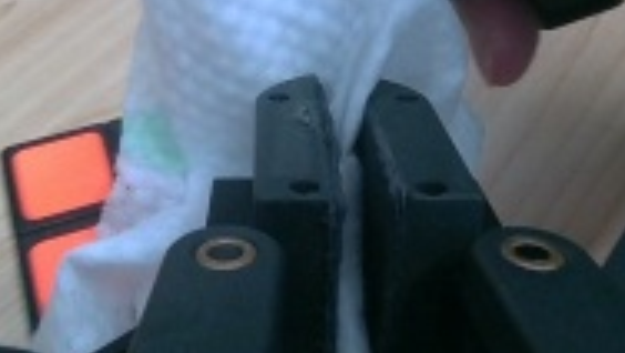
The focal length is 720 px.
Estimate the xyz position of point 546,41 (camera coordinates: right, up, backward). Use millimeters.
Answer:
(76, 44, -237)

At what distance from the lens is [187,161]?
10.0 cm

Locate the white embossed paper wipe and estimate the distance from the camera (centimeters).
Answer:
[264,1], 9.0 centimeters

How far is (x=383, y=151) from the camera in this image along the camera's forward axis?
80 mm

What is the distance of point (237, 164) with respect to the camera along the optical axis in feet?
0.32

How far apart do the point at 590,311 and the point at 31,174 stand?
0.09 meters

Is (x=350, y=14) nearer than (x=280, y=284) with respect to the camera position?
No

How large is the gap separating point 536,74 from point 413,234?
17.2 centimetres

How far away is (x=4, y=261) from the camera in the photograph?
194 millimetres

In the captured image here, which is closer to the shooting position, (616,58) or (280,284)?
(280,284)

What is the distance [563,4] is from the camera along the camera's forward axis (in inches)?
5.56

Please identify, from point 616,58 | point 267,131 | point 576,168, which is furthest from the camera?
point 616,58

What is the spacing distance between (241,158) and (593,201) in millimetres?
138

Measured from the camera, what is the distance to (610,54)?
0.23 metres

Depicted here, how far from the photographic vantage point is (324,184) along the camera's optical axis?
0.241 ft

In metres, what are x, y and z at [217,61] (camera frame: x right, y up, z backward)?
(-0.012, 0.015, -0.092)

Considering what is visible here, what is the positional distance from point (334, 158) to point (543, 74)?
165 millimetres

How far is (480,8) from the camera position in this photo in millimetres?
136
